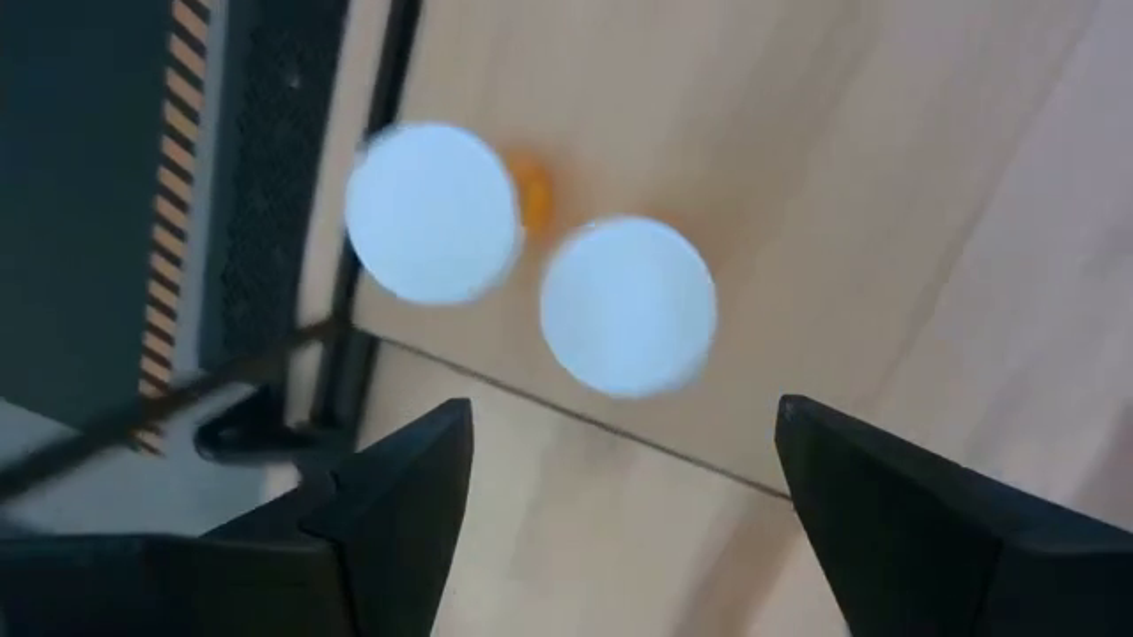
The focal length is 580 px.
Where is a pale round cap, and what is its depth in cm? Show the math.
Pixel: (627, 299)
Endpoints: (628, 216), (628, 397)
Size in the image = 397 - 216 = 181 px
True size: about 4.6 cm
Depth = focal length * true size / size in the image = 580 * 4.6 / 181 = 14.7 cm
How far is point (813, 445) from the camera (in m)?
0.093
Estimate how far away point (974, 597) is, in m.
0.061
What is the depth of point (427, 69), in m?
0.199
